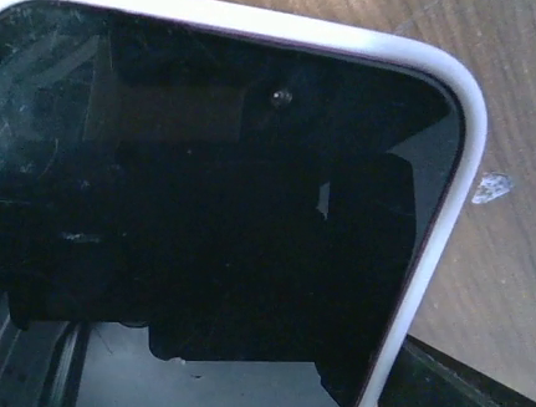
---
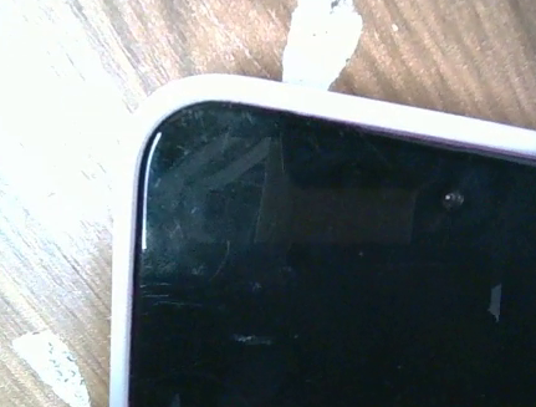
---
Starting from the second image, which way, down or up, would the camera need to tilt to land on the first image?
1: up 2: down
2
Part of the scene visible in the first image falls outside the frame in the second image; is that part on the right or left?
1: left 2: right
2
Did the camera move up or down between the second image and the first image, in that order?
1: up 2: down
2
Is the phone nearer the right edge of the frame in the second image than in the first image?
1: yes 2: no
1
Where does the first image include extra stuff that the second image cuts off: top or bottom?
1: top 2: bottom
2
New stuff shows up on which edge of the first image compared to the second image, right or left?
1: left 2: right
2
